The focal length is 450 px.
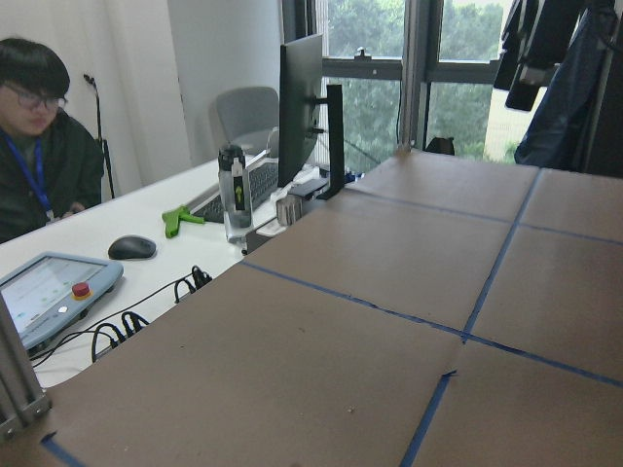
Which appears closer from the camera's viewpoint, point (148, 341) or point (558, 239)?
point (148, 341)

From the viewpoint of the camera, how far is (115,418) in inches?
19.87

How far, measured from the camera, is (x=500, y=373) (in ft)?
1.814

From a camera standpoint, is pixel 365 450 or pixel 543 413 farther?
pixel 543 413

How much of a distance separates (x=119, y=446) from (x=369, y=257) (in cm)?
49.1

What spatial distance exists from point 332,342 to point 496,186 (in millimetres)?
704

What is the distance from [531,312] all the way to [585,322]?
0.232 ft

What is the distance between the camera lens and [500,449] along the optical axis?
458 millimetres

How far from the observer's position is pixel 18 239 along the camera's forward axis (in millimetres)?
1135

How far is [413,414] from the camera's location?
500 mm

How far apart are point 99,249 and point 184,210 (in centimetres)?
24.5

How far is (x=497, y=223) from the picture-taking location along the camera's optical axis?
3.034 ft

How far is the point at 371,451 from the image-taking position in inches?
18.13

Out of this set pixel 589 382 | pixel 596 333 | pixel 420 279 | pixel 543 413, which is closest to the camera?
pixel 543 413

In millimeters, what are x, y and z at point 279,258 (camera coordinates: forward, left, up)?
(820, 58, -40)

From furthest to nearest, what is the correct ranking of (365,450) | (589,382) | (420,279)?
1. (420,279)
2. (589,382)
3. (365,450)

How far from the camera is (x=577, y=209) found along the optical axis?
97.1cm

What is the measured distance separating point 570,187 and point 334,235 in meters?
0.620

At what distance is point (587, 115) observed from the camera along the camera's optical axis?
6.510 feet

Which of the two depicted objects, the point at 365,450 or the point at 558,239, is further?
the point at 558,239

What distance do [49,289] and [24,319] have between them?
0.320ft

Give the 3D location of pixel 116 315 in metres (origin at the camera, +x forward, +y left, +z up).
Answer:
(0.838, 0.362, -0.147)

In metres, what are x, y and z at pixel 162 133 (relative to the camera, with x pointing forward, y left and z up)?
(2.390, 0.791, 0.541)
